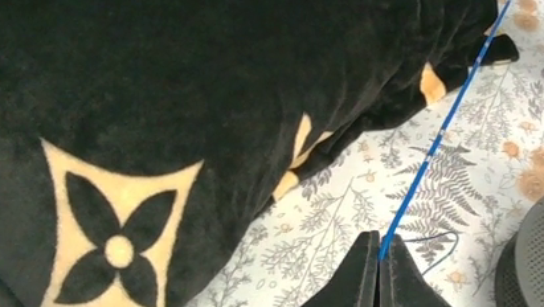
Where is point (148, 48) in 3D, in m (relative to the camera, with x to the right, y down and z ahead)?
(-0.085, -0.075, 0.433)

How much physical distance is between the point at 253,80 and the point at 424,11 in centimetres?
23.4

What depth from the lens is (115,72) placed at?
0.424 m

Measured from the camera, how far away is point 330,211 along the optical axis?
588mm

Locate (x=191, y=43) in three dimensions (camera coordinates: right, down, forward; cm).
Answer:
(-5.7, -8.2, 44.5)

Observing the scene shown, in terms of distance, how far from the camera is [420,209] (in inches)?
23.04

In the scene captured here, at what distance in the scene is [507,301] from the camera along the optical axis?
0.488 metres

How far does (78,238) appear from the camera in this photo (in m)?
0.422

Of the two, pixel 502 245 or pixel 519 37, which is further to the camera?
pixel 519 37

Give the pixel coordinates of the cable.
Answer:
(446, 125)

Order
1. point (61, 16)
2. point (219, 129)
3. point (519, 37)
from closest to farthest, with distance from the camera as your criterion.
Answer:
point (61, 16)
point (219, 129)
point (519, 37)

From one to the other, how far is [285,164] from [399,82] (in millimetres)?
189

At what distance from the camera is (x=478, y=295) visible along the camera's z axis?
1.723 ft

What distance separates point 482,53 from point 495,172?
0.168m

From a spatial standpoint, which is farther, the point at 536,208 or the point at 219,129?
the point at 536,208

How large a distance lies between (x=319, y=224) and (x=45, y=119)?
275 mm

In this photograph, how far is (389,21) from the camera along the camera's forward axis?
57.3cm

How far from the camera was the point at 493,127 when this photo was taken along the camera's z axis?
0.645m
